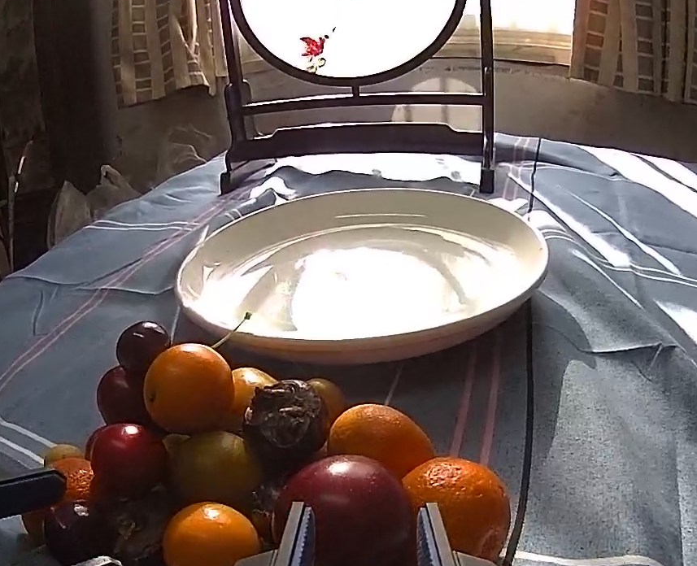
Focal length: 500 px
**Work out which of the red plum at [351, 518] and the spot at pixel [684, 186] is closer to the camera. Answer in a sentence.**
Of the red plum at [351, 518] and the spot at pixel [684, 186], the camera is closer to the red plum at [351, 518].

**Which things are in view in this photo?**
Assorted fruit, a white dish, a dark stand, a blue striped tablecloth, curtains and gripper jaws.

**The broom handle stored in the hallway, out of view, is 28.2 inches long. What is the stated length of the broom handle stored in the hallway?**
28.2 inches.

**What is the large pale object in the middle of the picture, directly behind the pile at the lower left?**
A white oval dish.

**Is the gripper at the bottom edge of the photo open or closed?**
The gripper is open.

